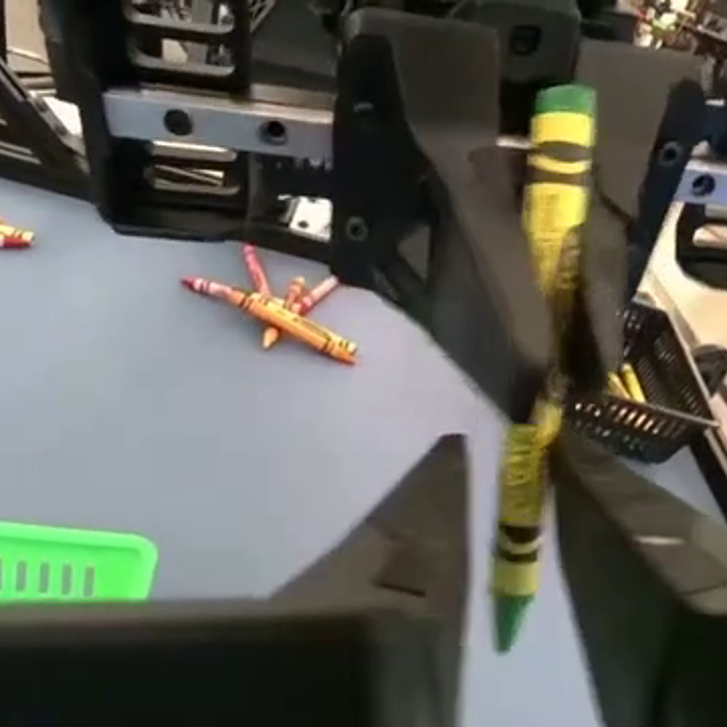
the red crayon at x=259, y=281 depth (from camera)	47.6 cm
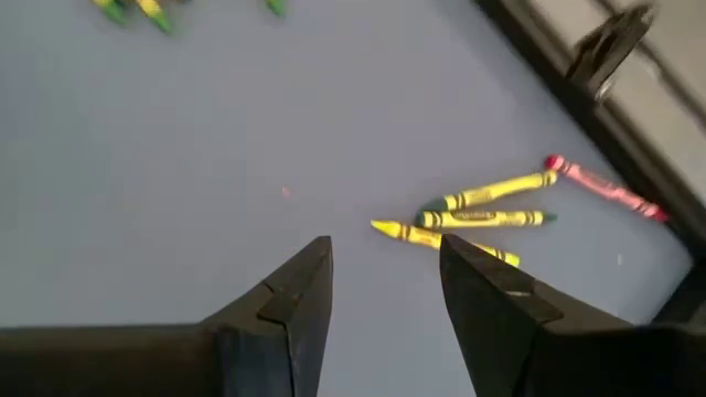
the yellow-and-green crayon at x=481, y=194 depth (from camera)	21.1 cm
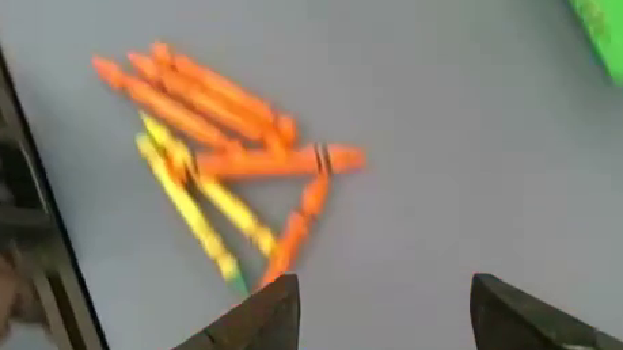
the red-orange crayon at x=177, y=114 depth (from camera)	21.8 cm
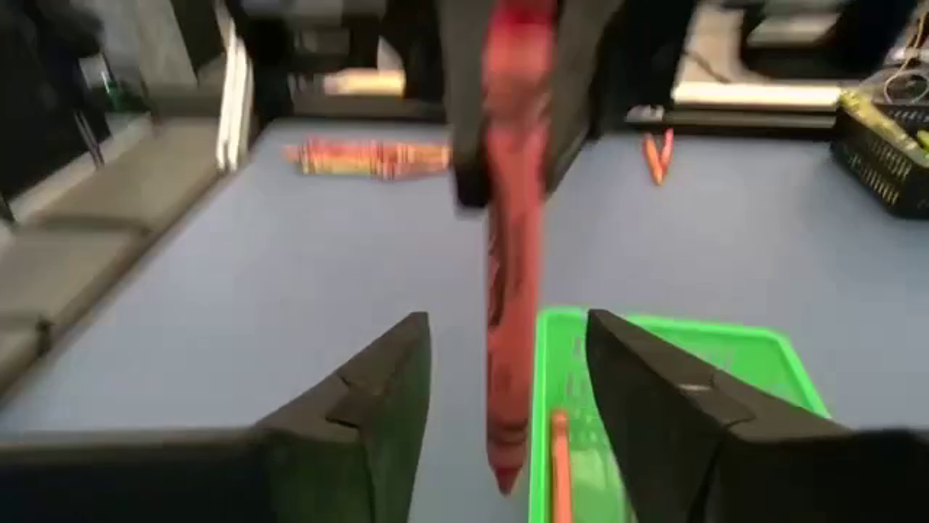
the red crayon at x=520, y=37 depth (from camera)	8.3 cm
